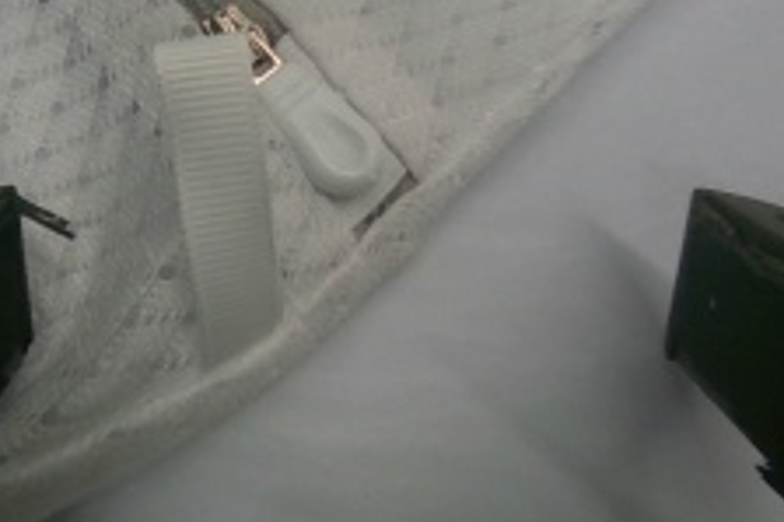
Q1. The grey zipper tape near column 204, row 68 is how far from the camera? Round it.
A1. About 10 cm

